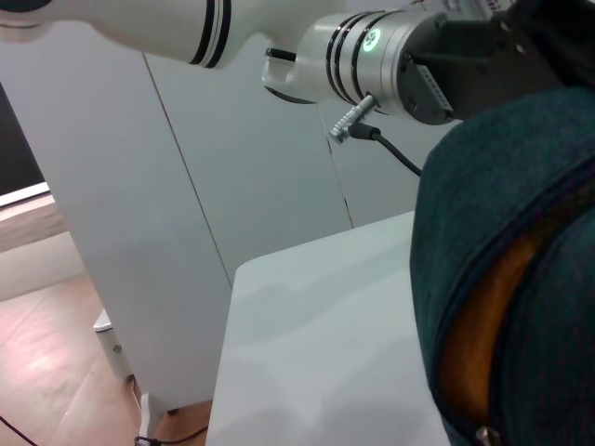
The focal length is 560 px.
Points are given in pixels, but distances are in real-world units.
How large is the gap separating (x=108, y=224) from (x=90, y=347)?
42.02 inches

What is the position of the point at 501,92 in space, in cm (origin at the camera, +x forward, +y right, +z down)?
(26.4, 9.2, -6.2)

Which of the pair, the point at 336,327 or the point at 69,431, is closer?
the point at 336,327

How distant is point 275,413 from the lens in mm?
388

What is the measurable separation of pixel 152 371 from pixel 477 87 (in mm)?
1605

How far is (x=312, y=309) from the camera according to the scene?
527mm

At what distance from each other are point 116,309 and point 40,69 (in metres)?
0.679

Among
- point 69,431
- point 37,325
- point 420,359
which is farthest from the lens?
point 37,325

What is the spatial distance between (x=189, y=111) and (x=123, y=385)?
111.6cm

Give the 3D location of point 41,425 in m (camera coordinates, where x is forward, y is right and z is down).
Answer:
(1.929, -0.890, 0.678)

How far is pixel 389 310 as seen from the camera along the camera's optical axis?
488 mm

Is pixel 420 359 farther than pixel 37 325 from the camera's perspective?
No

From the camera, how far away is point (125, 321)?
164.5cm

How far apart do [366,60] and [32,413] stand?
2104 mm

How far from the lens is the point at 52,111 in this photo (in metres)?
1.440

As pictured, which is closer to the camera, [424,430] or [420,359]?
[424,430]

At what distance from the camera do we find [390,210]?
4.783 feet

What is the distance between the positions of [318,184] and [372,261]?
2.841ft

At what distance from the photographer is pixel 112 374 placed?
2122mm

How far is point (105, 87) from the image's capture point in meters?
1.407

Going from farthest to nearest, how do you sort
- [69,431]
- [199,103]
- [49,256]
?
[49,256], [69,431], [199,103]

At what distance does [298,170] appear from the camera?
144.4 centimetres

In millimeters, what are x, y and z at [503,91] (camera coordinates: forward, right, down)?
(262, 92, -62)
